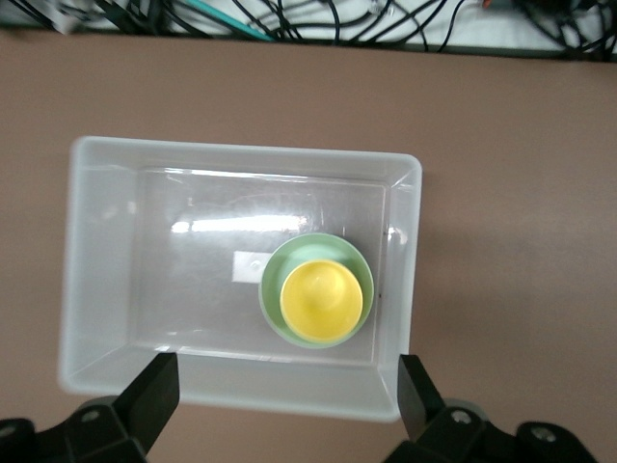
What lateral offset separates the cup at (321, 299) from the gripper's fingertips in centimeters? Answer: right 2.0
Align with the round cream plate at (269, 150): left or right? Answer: round cream plate not found
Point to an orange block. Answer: not in view
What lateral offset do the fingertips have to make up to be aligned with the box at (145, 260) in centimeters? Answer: left 18.6
